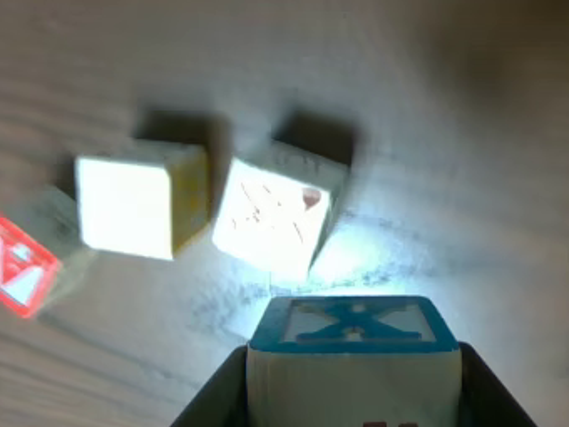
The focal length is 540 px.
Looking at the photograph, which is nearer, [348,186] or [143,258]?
[348,186]

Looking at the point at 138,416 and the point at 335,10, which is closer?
the point at 335,10

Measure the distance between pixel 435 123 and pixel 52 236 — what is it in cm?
13.5

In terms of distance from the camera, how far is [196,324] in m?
0.22

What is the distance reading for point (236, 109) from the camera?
187mm

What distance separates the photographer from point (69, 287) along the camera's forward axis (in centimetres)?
21.4

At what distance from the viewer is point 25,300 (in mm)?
198

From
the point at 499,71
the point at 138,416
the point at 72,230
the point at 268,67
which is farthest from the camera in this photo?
the point at 138,416

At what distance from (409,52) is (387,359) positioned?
11.5 centimetres

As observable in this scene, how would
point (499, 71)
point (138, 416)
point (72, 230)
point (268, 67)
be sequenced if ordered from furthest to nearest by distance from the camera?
point (138, 416), point (72, 230), point (268, 67), point (499, 71)

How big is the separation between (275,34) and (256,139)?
3.6 centimetres

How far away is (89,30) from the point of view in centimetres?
19.4

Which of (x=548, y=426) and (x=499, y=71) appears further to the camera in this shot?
(x=548, y=426)

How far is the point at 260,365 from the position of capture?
0.255ft

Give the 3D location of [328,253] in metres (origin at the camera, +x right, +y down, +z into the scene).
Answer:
(0.016, 0.014, 0.193)

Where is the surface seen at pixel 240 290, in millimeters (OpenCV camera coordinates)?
(-16, 29, 208)

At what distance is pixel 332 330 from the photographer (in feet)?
0.28

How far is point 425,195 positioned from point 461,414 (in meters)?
0.11

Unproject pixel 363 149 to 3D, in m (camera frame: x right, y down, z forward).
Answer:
(0.027, -0.021, 0.178)

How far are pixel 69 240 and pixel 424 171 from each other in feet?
0.41

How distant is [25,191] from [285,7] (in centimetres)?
12.6

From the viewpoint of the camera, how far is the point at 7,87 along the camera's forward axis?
0.692 feet

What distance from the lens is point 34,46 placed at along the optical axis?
202 mm
